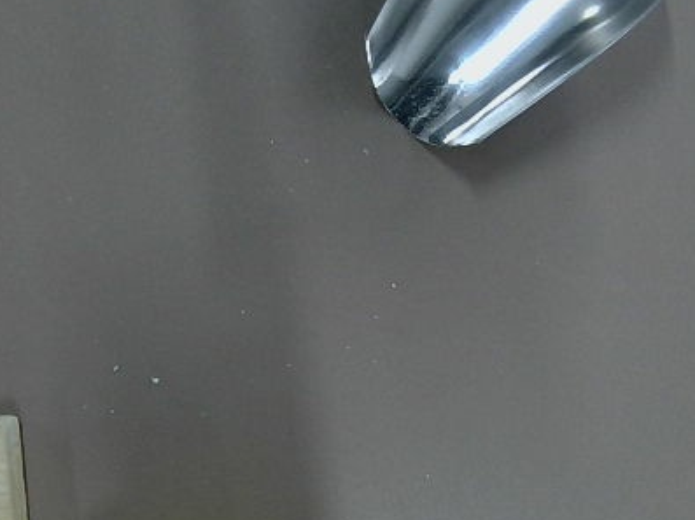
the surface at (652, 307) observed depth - 36 cm
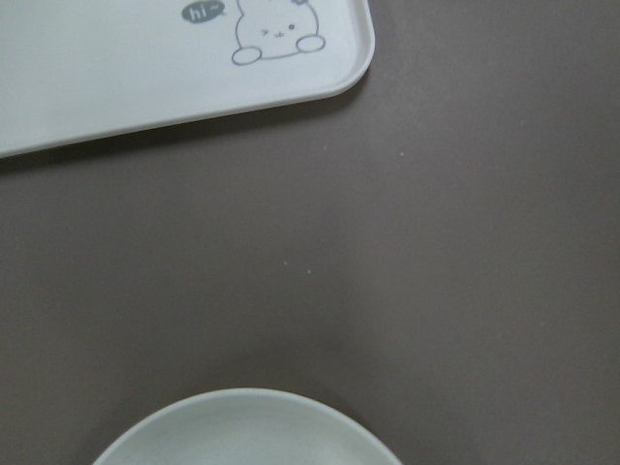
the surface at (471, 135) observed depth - 27 cm
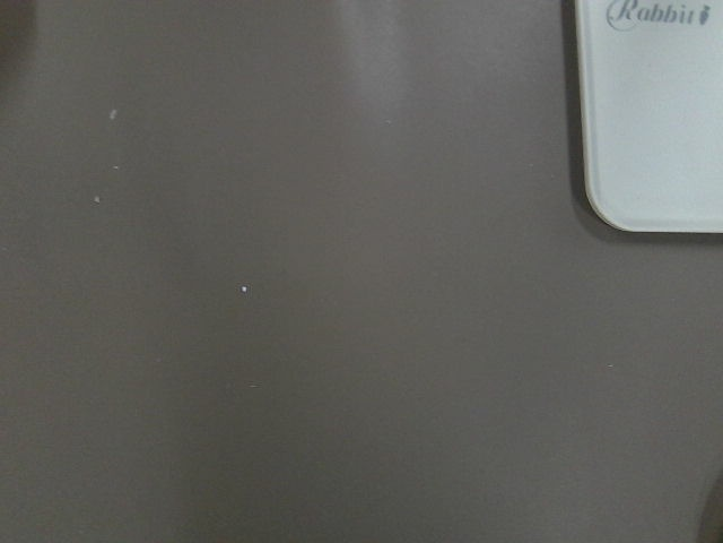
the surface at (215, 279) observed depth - 36 cm
